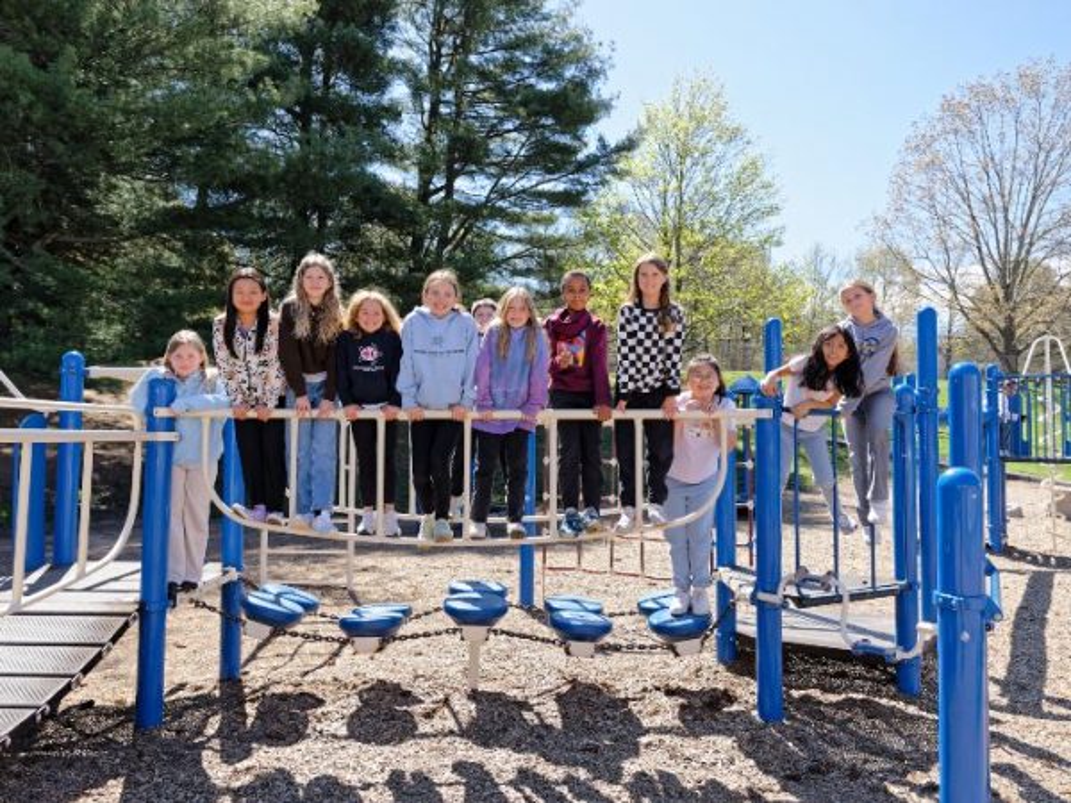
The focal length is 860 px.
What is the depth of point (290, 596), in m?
5.230
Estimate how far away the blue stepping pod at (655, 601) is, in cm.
501.6
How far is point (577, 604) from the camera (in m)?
5.055
